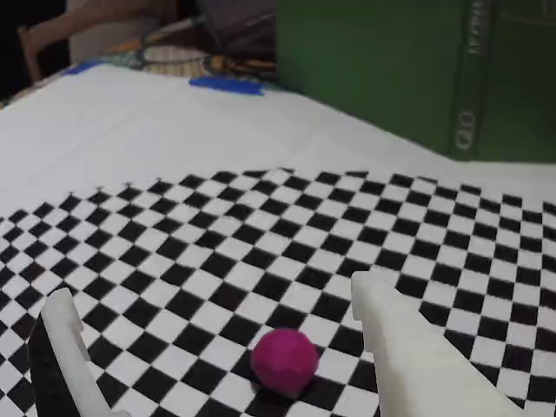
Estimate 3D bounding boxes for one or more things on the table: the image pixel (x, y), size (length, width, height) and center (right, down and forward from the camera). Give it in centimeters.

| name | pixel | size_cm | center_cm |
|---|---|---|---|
| pink ball | [285, 360] | [3.1, 2.4, 3.1] | [0.3, 8.0, 22.5] |

